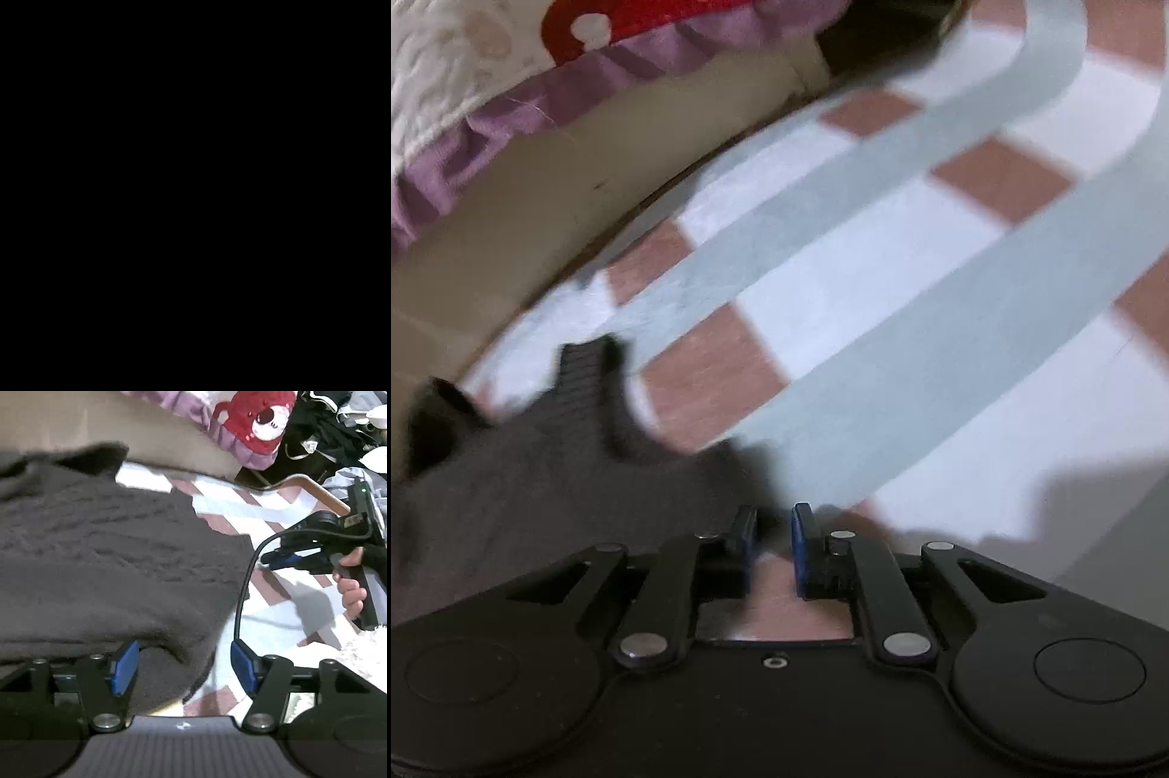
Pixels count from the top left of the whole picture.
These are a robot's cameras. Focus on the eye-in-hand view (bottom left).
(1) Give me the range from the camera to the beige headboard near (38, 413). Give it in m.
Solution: about 0.312 m
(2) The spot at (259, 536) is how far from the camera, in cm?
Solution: about 53.9 cm
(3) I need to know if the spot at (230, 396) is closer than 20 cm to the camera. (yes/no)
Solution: no
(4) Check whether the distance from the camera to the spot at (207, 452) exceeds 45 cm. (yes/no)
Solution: yes
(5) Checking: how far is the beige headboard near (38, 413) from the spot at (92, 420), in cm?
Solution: about 10.4 cm
